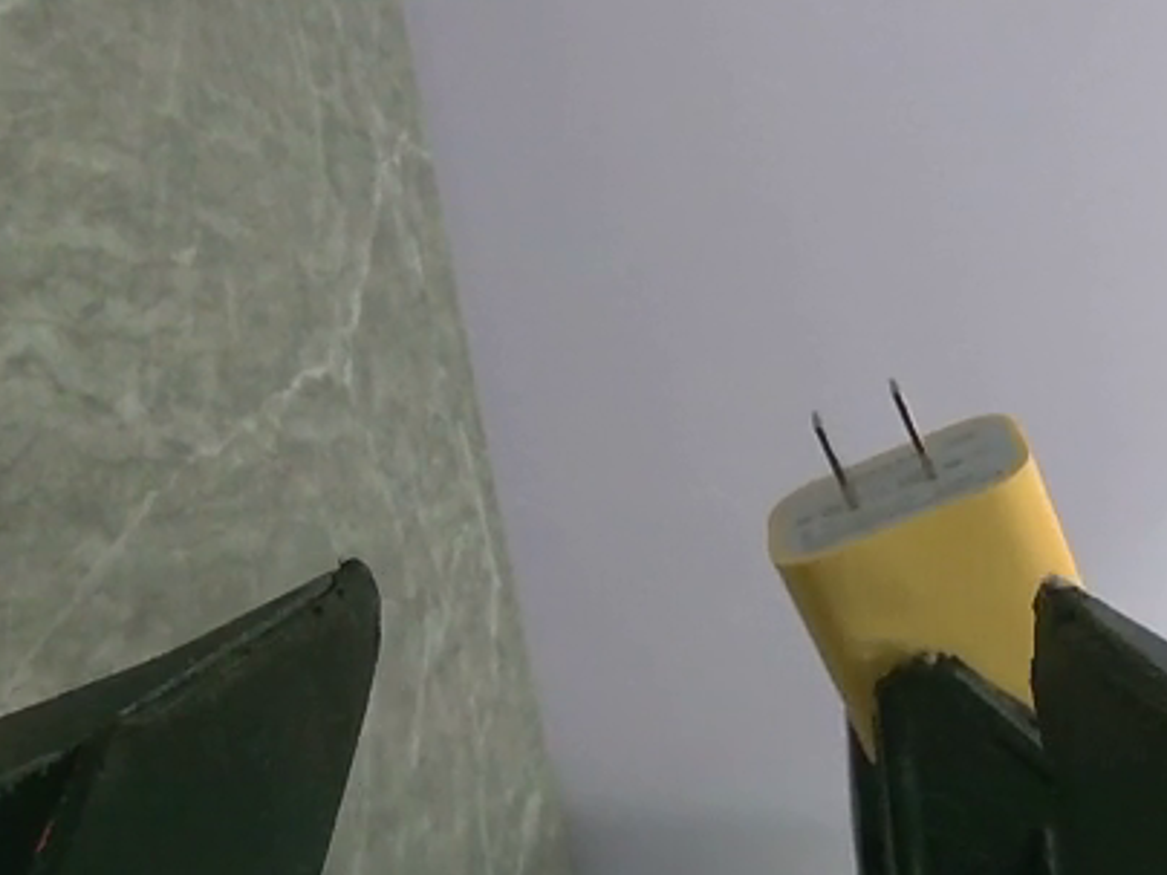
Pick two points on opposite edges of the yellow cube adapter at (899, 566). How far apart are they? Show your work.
True span ≈ 4.0 cm
Endpoints: (797, 608), (1049, 507)
Span in the image = √((1049 - 797)² + (608 - 507)²) = 271 px
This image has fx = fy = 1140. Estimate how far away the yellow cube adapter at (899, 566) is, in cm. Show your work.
Distance from the camera = focal length · true span / span in the image = 1140 · 4.0 / 271 = 16.8 cm
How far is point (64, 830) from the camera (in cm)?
8.2
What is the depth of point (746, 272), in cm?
71.8
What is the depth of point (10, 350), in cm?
31.5
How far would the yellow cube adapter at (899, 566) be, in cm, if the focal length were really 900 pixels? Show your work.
Distance from the camera = focal length · true span / span in the image = 900 · 4.0 / 271 = 13.3 cm
